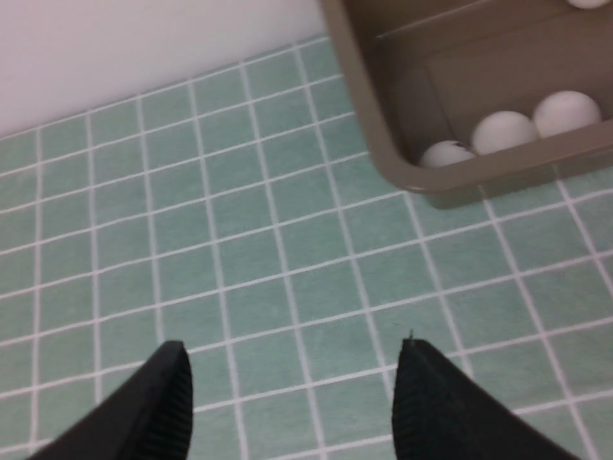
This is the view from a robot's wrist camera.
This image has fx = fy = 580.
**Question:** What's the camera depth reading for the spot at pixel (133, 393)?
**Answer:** ~90 millimeters

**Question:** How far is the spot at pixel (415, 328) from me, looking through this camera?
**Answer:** ~362 millimeters

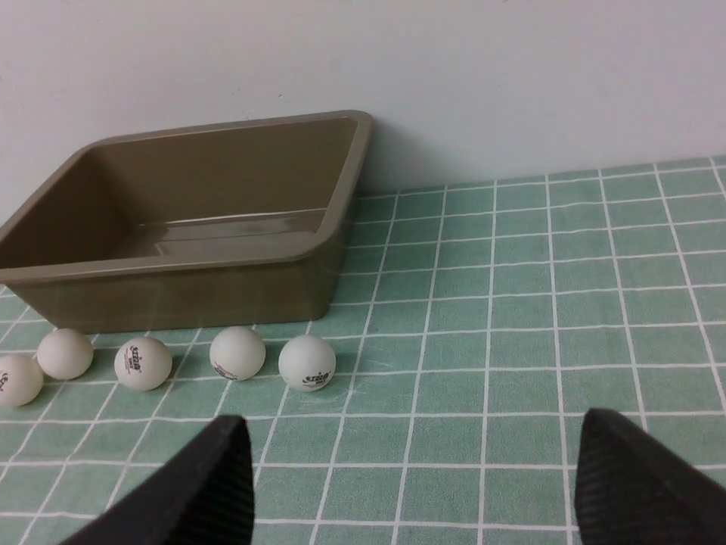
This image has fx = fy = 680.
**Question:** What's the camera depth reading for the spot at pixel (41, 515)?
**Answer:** ~459 millimeters

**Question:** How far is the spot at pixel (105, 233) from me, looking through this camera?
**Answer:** ~679 millimeters

